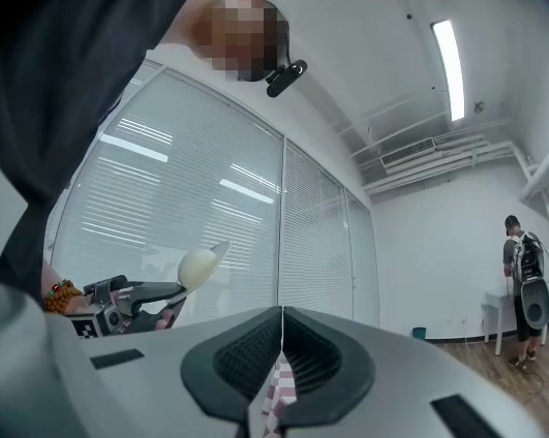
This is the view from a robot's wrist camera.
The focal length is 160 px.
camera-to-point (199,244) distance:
26 inches
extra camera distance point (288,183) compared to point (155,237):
26 inches
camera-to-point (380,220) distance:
104 inches
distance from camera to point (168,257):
22 inches
